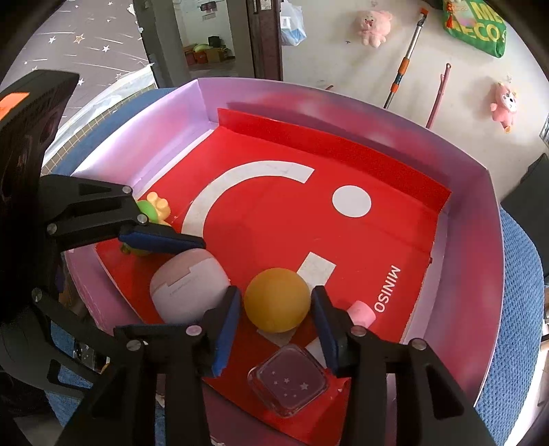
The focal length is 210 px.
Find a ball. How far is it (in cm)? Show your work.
Position in the image: (277, 296)
Edges: (254, 277), (300, 323)
Size in the image = √((300 - 254)² + (323 - 277)²) = 65 px
Real size ≈ 3.8 cm
Depth = focal length × real size / size in the image = 210 × 3.8 / 65 = 12.3 cm
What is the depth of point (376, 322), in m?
0.12
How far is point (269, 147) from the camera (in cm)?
20.4
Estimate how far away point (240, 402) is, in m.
0.10
